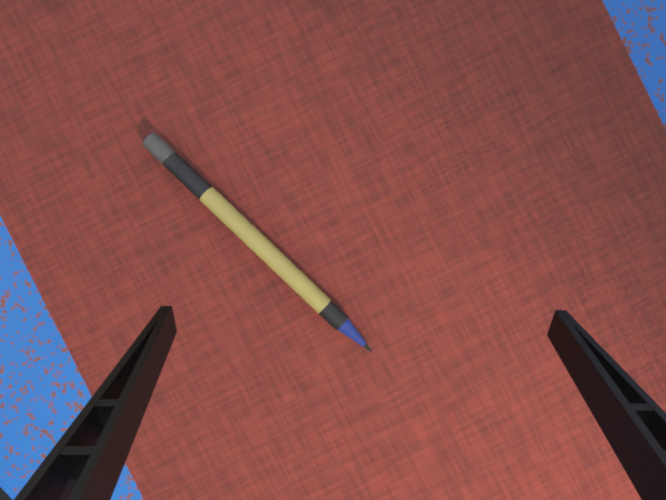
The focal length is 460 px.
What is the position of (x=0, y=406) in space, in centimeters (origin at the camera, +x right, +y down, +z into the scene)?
(-15.7, 7.4, 21.7)

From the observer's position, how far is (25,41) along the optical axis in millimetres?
216

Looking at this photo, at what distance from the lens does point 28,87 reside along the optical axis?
0.216m

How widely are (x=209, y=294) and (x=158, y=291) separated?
24 mm

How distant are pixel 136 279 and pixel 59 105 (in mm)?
89

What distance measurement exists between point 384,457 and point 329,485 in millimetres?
29

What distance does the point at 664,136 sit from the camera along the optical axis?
0.725 ft

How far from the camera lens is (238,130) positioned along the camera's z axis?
218mm

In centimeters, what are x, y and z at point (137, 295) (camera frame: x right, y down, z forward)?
(-9.2, 2.2, 21.7)

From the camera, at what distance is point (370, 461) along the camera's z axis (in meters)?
0.219

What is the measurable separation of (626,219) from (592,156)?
0.034 m

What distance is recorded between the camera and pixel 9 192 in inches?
8.50

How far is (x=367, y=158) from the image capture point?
0.219 m

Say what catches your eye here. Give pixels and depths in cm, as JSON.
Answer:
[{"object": "pen", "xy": [252, 237], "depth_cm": 20.9}]

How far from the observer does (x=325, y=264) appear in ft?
0.717
